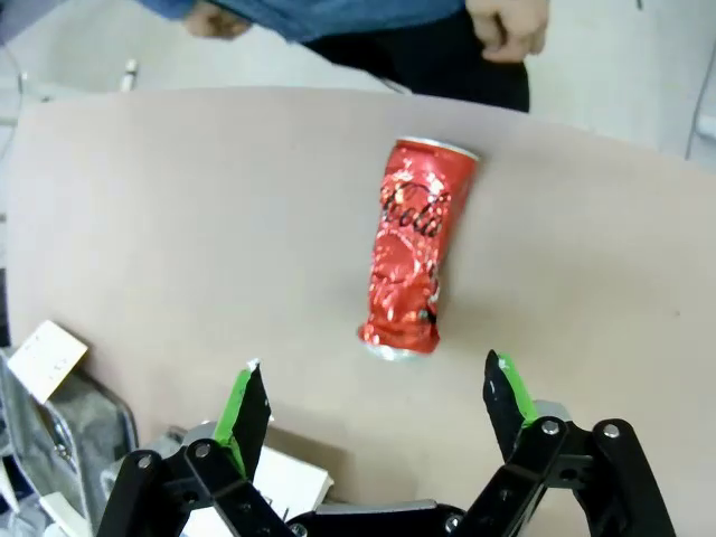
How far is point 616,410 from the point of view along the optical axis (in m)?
0.20

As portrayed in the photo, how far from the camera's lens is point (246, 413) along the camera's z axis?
0.12m

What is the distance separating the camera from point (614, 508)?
67mm

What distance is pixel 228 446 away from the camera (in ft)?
0.32

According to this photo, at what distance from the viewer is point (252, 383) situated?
133 millimetres

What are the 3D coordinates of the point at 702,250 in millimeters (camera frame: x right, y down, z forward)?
(204, -17, 172)

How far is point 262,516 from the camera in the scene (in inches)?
2.88

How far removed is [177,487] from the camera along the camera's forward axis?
0.09m

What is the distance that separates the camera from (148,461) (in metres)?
0.09

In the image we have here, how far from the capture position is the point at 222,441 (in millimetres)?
99

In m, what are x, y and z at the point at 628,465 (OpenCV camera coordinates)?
(0.064, 0.043, 0.071)
